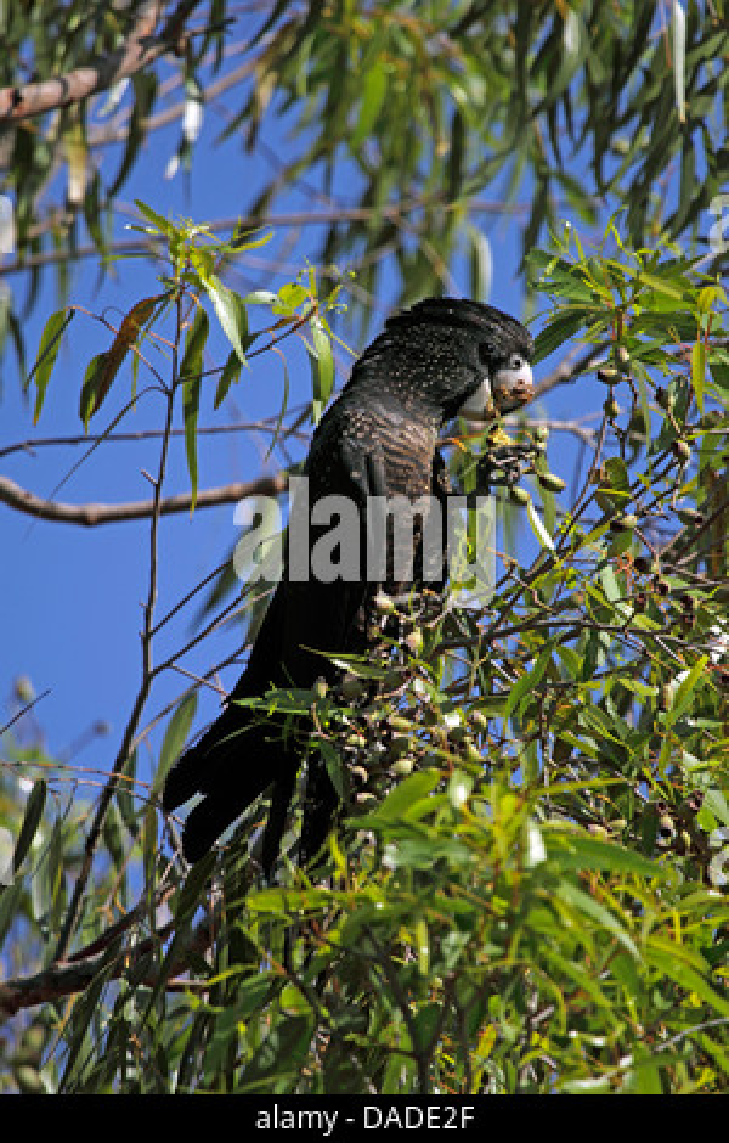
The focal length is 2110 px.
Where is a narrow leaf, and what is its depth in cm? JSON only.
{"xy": [49, 356], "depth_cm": 183.0}
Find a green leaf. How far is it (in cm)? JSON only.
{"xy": [193, 390], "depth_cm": 184.0}
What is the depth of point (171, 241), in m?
1.723
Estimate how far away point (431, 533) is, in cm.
199.9
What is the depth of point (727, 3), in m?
2.439
